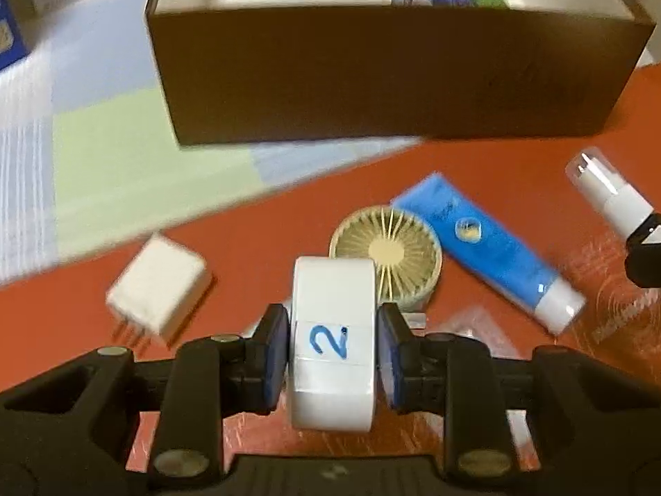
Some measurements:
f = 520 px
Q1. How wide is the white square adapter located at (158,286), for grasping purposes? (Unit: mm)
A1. 47 mm.

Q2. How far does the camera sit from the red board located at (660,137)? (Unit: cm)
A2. 40.0 cm.

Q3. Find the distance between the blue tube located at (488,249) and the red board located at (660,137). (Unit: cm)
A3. 23.2 cm.

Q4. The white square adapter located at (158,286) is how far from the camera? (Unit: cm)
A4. 27.5 cm.

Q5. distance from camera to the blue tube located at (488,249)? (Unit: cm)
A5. 31.4 cm.

